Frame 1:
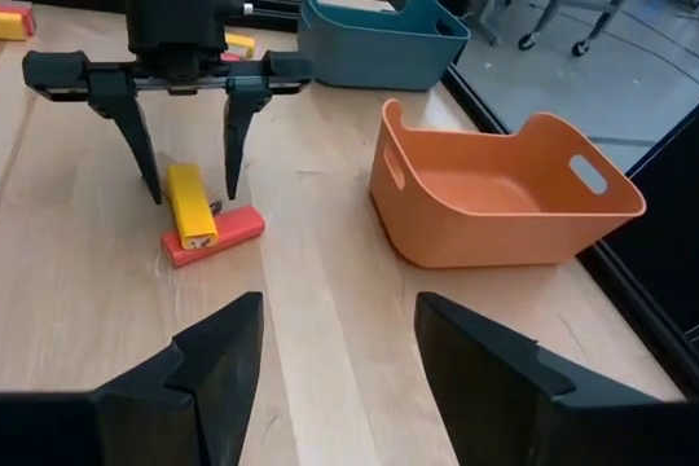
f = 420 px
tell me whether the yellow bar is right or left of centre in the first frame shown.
left
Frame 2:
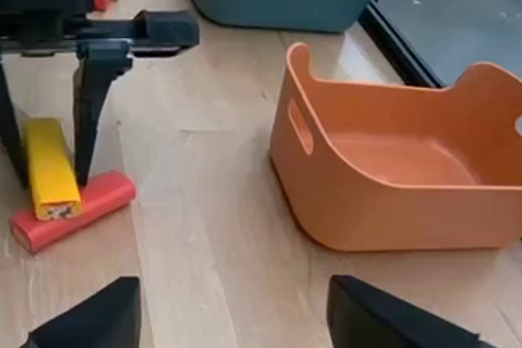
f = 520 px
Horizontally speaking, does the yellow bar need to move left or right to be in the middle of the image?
right
